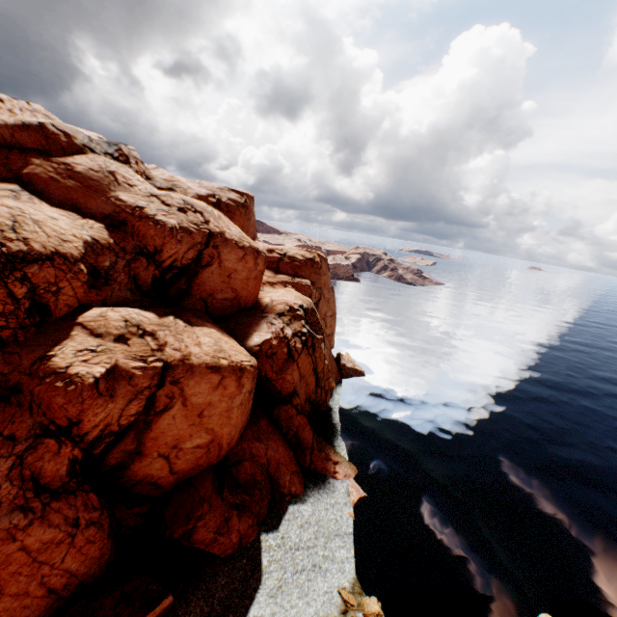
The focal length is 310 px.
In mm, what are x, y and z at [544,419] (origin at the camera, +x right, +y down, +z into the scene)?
(38490, 18182, 50375)

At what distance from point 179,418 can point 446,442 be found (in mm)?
35050

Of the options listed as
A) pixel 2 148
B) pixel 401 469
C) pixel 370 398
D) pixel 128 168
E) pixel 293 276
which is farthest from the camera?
pixel 293 276

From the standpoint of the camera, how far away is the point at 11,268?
59.3 ft

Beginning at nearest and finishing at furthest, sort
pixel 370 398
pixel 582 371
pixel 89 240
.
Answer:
pixel 89 240 < pixel 370 398 < pixel 582 371

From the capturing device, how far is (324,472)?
32781mm

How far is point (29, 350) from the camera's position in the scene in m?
18.7

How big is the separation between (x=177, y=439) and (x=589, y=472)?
50.3 m

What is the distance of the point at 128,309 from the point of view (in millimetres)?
24031

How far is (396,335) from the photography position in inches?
3093

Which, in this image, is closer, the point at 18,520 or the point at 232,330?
the point at 18,520

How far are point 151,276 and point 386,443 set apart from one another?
1336 inches

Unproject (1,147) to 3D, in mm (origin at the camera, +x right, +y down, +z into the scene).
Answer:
(-25816, -13577, 25938)

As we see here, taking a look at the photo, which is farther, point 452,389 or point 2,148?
point 452,389

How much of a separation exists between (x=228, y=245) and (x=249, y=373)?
49.9 feet

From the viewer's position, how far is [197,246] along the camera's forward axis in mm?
31484

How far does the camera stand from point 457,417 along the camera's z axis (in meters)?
47.6

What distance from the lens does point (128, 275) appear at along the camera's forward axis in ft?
89.2

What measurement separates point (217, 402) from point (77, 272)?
14.1 m

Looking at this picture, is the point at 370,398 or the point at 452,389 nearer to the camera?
the point at 370,398

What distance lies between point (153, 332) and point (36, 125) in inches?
879

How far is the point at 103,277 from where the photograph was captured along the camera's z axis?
83.3ft

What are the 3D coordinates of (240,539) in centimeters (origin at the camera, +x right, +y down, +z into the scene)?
(-517, 1758, 2348)
